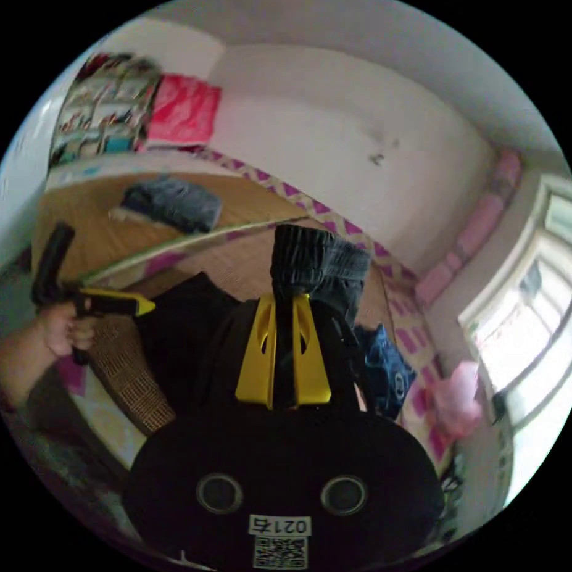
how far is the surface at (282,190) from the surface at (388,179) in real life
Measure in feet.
approximately 4.7 ft
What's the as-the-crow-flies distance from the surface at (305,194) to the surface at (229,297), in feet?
approximately 6.9 ft
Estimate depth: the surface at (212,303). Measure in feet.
approximately 1.6 ft
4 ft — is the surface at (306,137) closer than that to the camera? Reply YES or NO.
NO
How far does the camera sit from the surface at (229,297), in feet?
approximately 1.8 ft
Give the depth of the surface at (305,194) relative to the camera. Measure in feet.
approximately 7.1 ft
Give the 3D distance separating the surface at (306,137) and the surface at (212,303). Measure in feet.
approximately 8.2 ft
